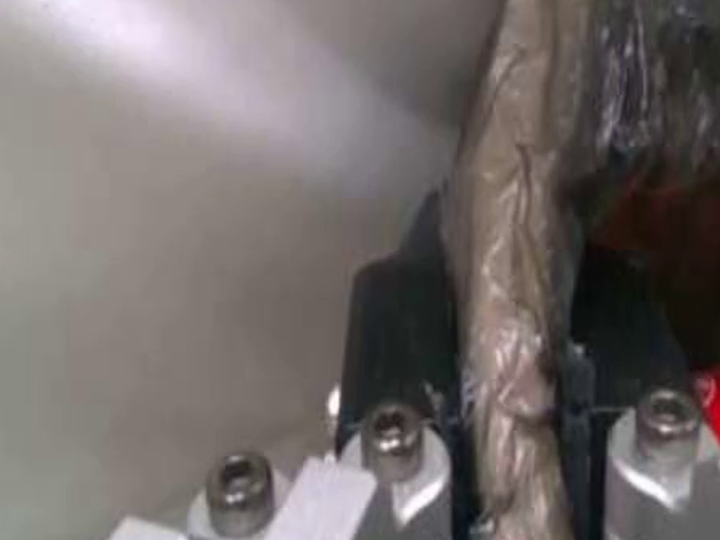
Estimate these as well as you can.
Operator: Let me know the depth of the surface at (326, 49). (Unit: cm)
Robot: About 16.0 cm
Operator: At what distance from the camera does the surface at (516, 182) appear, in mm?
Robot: About 115 mm
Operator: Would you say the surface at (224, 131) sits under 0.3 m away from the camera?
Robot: Yep
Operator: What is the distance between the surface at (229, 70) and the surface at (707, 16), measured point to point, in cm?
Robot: About 9.0 cm
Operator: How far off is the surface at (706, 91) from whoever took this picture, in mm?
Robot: About 138 mm
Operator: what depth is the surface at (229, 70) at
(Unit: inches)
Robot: About 6.1 in
